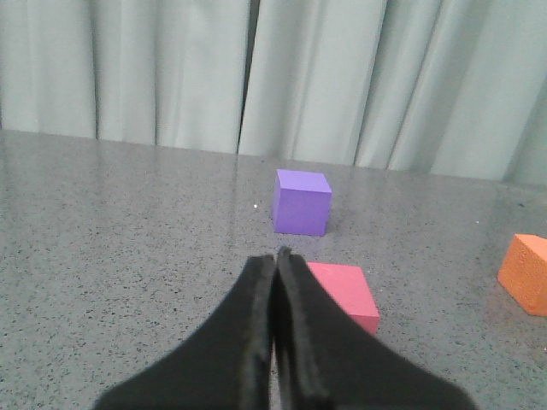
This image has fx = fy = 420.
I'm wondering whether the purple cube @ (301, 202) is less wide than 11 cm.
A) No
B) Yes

B

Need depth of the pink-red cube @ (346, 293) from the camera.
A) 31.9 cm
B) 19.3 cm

A

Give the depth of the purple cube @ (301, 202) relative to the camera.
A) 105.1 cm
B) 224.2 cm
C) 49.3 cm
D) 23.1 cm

C

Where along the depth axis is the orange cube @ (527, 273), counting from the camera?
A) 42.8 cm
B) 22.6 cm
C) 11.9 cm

A

